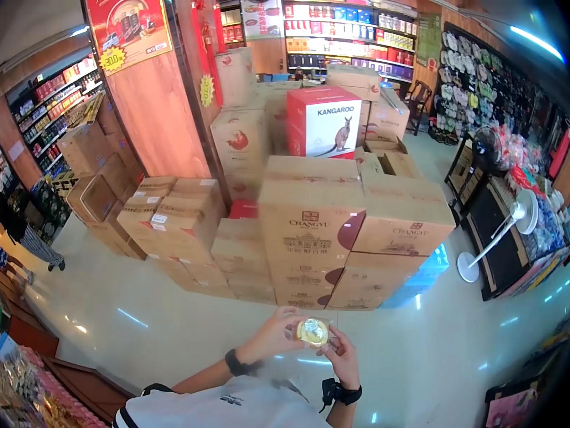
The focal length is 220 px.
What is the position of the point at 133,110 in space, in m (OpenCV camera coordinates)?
(-0.740, -0.514, 0.800)

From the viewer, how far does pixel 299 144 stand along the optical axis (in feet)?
2.971

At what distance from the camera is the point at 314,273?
1037 mm

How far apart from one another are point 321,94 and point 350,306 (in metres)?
1.293

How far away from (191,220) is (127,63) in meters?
0.790

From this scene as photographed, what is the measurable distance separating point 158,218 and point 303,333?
81.5 centimetres

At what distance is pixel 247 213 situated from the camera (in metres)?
1.346

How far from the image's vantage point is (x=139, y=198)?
0.980m

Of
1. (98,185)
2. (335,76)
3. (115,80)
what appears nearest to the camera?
(115,80)

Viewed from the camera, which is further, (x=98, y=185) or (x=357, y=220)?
(x=98, y=185)

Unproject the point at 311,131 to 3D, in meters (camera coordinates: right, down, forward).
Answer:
(0.107, -0.319, 0.809)

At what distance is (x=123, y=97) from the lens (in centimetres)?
73.2

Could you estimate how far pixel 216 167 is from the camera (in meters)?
1.079

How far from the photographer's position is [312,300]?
1335 millimetres

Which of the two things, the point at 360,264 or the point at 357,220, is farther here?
the point at 360,264

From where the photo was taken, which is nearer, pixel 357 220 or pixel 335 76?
pixel 357 220

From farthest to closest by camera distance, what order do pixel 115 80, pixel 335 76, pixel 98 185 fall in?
pixel 98 185 → pixel 335 76 → pixel 115 80

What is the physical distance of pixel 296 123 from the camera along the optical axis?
833mm

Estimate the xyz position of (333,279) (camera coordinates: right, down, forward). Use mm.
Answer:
(255, 339, 1081)

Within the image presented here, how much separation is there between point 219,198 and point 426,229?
101.3 cm

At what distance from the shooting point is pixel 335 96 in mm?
782

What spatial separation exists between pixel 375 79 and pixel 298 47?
330.7 cm

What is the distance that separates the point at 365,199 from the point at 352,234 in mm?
142
